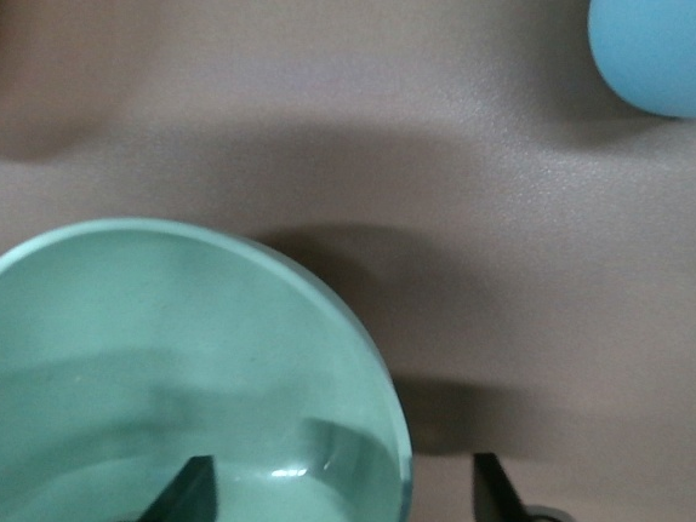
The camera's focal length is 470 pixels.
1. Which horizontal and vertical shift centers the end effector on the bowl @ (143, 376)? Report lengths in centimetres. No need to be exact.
8 centimeters to the left and 3 centimeters up to line up with the bowl @ (143, 376).
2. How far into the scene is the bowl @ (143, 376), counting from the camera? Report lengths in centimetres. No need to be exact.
17 centimeters.
